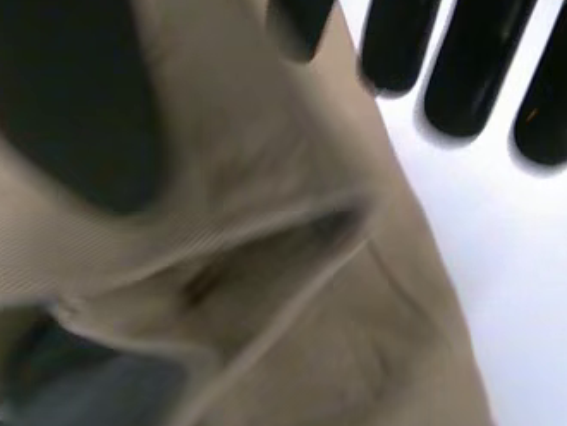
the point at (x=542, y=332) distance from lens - 0.39 metres
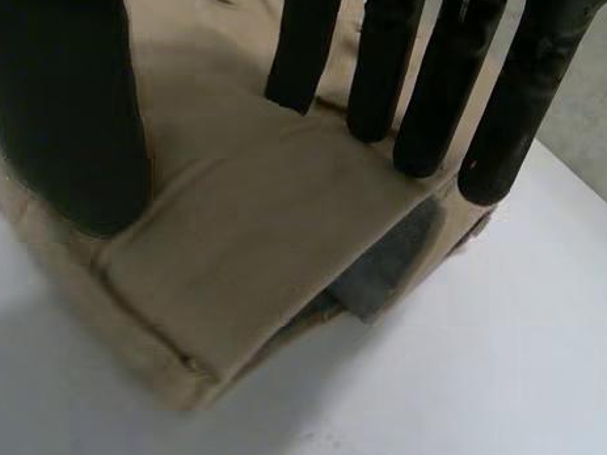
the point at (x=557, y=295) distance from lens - 0.41 metres
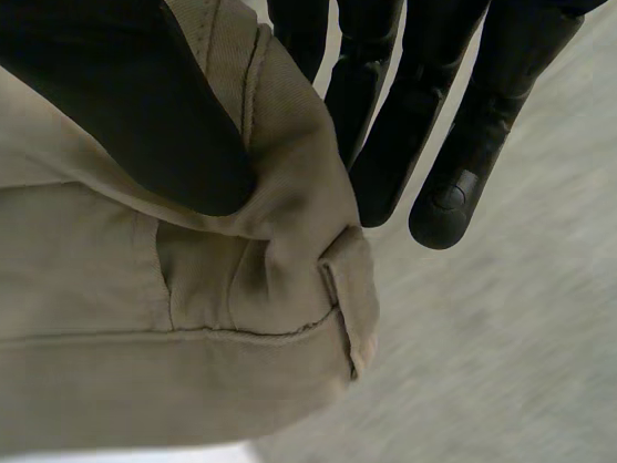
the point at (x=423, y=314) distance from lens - 0.63 metres
